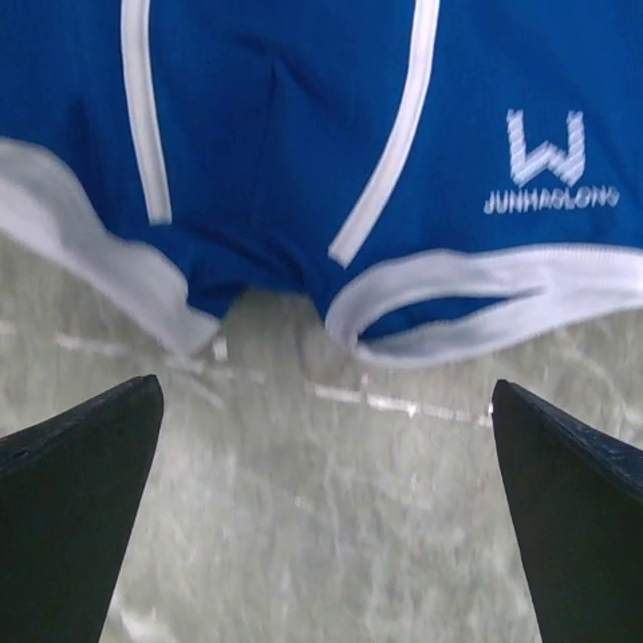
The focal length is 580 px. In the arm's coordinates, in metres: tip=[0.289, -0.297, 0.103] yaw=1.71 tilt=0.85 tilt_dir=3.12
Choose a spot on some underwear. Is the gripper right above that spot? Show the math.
Underwear: pixel (418, 161)
Where the gripper would land: (294, 355)
Offset right in the image ≈ 0.047 m
Offset up in the image ≈ 0.079 m
Image right, in the arm's axes = (cos(yaw), sin(yaw)) = (cos(1.71), sin(1.71)) = (-0.139, 0.990)
Image up, in the arm's axes = (-sin(yaw), cos(yaw)) = (-0.990, -0.139)
Move = offset right × image right + offset up × image up = 0.047 × (-0.139, 0.990) + 0.079 × (-0.990, -0.139) = (-0.085, 0.036) m
Goal = tip + move = (0.289, -0.297) + (-0.085, 0.036) = (0.204, -0.261) m
Distance to move = √((-0.085)² + 0.036²) = 0.092 m
Lined up (within 0.02 m)? 0.092 ≥ 0.02, so no
